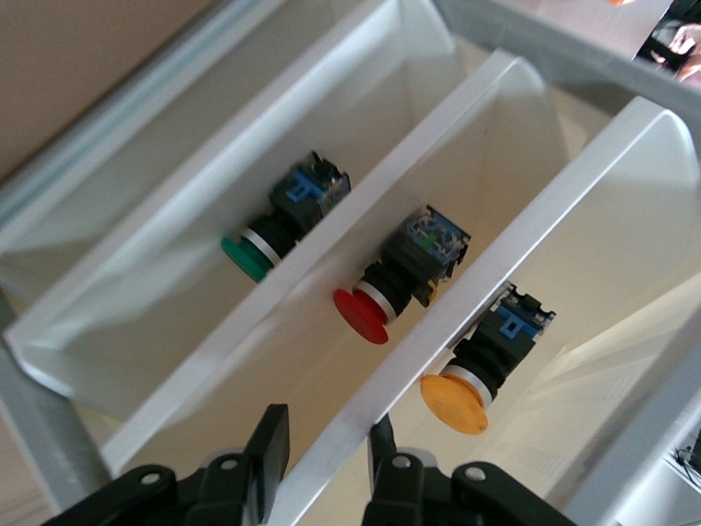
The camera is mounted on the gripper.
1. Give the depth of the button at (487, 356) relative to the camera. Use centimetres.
23 cm, roughly.
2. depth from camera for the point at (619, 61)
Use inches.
It's about 7 in away.
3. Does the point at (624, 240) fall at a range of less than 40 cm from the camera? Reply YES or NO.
YES
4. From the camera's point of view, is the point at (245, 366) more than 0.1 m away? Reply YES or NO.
YES
